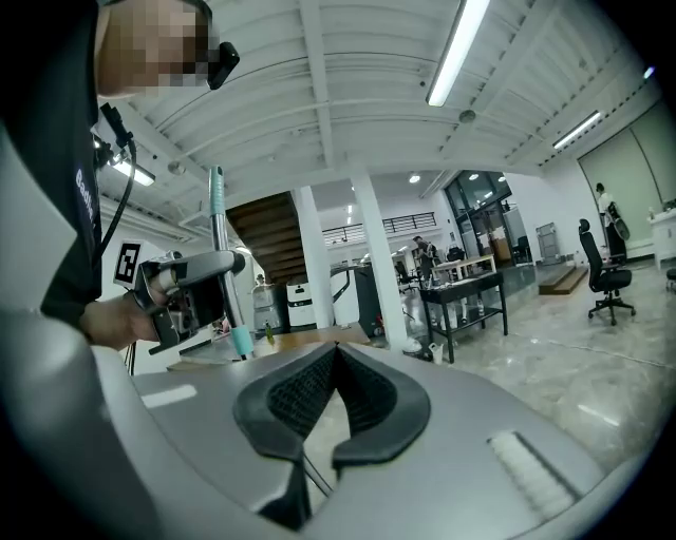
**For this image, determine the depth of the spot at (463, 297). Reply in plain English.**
Around 144 cm.

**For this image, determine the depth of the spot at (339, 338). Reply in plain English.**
Around 124 cm.

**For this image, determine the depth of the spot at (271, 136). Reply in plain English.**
Around 145 cm.

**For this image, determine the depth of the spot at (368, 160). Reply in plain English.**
Around 199 cm.

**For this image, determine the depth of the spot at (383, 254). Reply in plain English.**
Around 182 cm.

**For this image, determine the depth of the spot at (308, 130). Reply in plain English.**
Around 150 cm.

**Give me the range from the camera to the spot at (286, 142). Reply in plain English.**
Looks like 160 cm.

